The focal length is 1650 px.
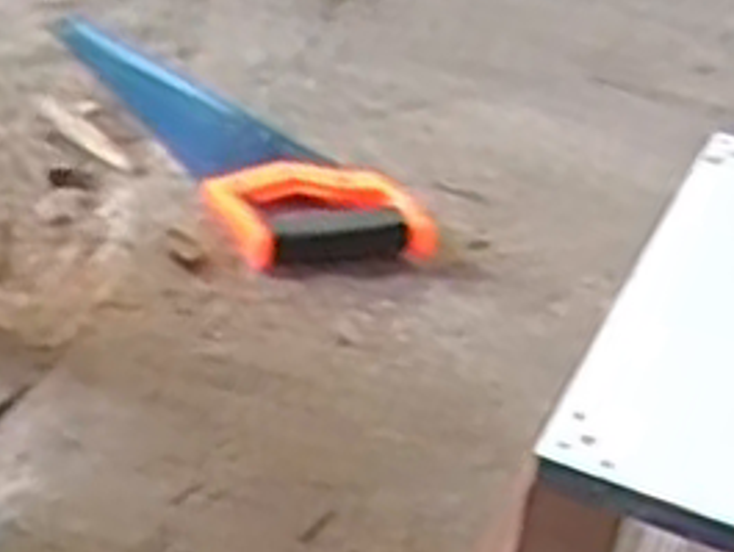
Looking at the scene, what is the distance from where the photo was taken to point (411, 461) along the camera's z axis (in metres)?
0.957

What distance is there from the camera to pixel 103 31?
4.346 feet

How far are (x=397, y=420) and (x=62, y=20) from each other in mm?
521

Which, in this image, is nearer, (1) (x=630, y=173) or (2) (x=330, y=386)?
(2) (x=330, y=386)

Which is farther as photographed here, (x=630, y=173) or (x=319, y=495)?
(x=630, y=173)

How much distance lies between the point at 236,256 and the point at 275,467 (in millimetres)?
204

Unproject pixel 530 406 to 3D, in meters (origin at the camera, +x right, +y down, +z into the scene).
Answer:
(0.098, 0.079, 1.011)

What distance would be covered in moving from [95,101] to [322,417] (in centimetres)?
38.3

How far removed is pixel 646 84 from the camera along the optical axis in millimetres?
1359

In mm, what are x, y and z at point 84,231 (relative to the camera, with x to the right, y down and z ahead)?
(-193, -31, 1122)

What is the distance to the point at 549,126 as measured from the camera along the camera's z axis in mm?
1291

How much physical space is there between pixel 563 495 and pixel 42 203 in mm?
598

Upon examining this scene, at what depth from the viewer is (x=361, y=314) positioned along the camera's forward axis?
1.057 meters

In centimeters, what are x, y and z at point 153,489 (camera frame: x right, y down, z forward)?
(-11.9, 11.9, 91.0)

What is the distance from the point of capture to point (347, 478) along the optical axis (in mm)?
931

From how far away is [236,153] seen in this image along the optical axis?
1222 mm

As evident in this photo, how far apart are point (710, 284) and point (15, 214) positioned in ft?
1.688

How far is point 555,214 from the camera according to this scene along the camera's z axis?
1.203 metres

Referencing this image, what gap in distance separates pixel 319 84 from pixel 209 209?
0.217m

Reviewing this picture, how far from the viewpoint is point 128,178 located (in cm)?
116.2
